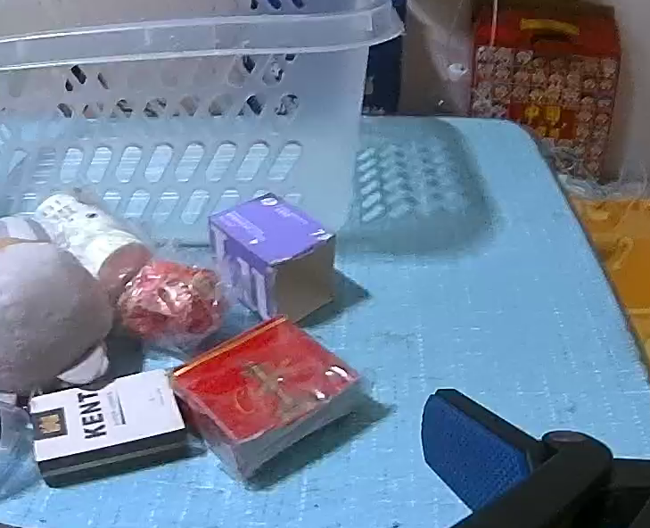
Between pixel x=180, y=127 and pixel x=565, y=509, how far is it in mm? 275 mm
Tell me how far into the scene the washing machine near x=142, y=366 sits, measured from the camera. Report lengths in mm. I'd need a view that shows the washing machine, and this one doesn't.
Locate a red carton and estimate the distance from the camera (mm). x=545, y=68, 1036 mm
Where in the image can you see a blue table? x=470, y=281
